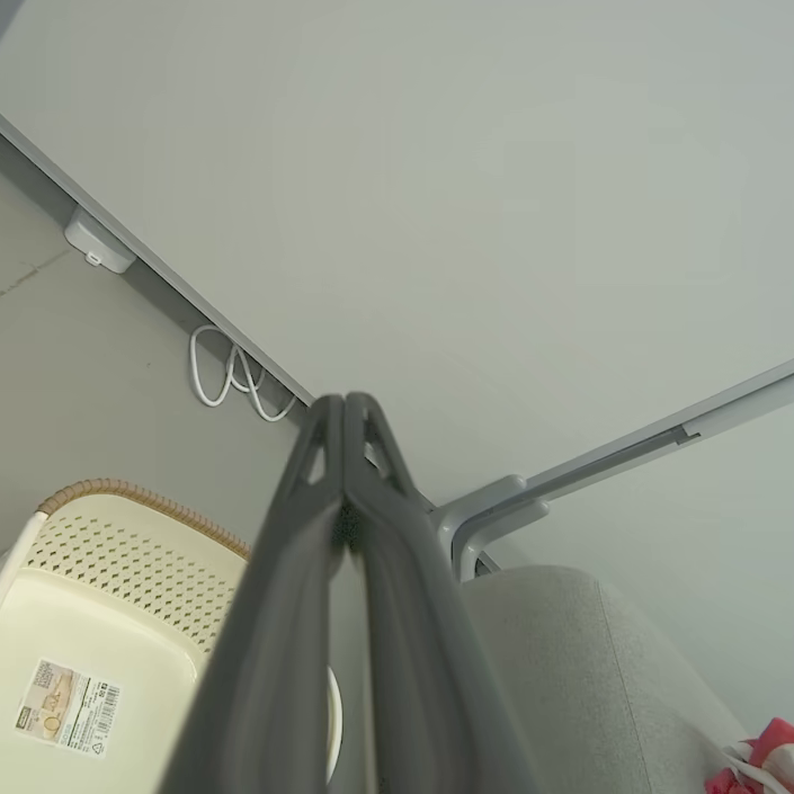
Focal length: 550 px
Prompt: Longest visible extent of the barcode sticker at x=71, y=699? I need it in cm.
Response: ~7.9 centimetres

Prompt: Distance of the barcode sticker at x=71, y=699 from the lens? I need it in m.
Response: ~0.457 metres

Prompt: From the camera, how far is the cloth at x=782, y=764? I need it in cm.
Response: ~47.0 centimetres

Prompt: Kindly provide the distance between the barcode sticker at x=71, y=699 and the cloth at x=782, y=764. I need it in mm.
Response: ~626 millimetres

